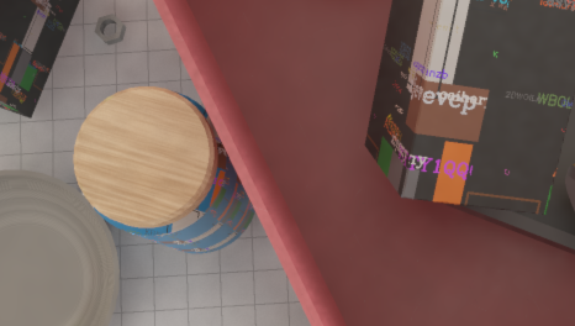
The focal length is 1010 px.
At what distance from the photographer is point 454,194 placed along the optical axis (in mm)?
472

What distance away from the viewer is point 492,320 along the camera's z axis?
1.945ft

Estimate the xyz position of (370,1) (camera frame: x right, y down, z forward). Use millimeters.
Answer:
(52, -101, 631)

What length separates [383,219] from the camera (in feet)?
1.997

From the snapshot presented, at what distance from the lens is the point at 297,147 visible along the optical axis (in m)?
0.621

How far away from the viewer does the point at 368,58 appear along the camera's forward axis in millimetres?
626

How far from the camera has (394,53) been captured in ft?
1.692

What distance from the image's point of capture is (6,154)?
64.1 cm

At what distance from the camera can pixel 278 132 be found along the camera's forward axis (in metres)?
0.624

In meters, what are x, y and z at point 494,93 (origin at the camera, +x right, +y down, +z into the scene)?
(0.095, -0.032, 0.460)

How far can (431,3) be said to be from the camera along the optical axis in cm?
46.0
